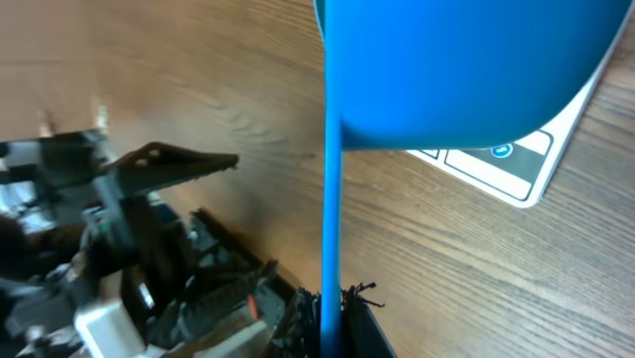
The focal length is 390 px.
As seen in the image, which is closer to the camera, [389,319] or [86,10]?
[389,319]

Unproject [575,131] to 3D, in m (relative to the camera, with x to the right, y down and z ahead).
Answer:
(0.172, -0.032, 0.245)

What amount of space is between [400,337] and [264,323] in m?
0.188

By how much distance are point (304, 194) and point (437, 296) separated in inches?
7.42

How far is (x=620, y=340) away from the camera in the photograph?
261 millimetres

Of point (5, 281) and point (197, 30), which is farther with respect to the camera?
point (197, 30)

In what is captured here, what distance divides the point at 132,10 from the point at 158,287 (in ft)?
1.797

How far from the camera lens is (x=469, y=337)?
1.152ft

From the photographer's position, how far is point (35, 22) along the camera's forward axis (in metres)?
0.763

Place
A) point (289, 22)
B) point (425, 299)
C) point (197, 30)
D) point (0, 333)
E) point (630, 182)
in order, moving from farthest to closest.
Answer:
point (197, 30) → point (289, 22) → point (425, 299) → point (0, 333) → point (630, 182)

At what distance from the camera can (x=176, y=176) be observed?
26.8 cm

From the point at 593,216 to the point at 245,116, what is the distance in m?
0.394

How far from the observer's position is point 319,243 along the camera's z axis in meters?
0.471

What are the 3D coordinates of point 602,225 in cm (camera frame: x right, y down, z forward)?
(19.2, 3.2, 25.0)

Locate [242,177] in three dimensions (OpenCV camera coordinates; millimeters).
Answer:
(-105, -2, 555)

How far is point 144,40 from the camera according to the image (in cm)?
65.7

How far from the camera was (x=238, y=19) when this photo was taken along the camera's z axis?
46.5 centimetres

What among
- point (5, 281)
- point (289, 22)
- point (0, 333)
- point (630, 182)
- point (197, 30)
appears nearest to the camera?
point (630, 182)

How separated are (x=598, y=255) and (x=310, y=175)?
285 mm

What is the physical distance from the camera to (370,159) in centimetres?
37.9

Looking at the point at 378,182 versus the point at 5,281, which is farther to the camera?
the point at 378,182

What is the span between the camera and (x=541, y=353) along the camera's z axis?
305mm

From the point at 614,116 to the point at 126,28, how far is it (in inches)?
29.09
